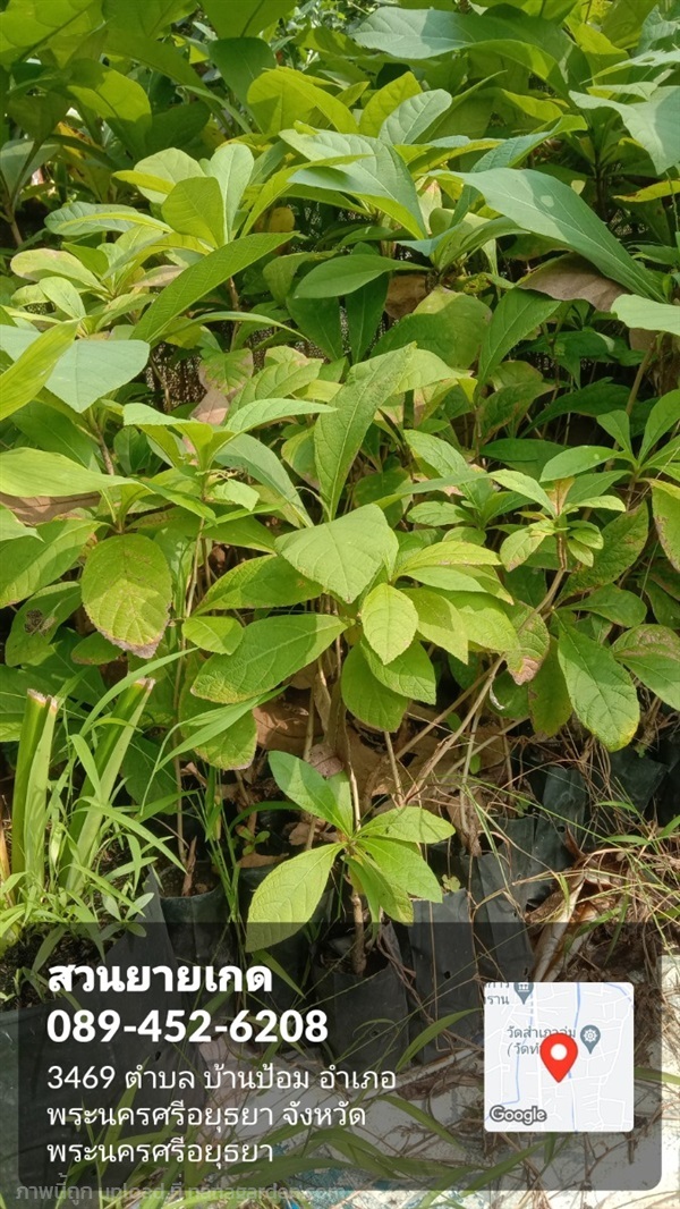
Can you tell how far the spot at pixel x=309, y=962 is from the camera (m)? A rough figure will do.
1.4 m.
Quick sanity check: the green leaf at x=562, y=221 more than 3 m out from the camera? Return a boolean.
False
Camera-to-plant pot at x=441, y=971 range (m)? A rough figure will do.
1.4 m.
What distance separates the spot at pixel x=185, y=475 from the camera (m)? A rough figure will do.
1.2 m.
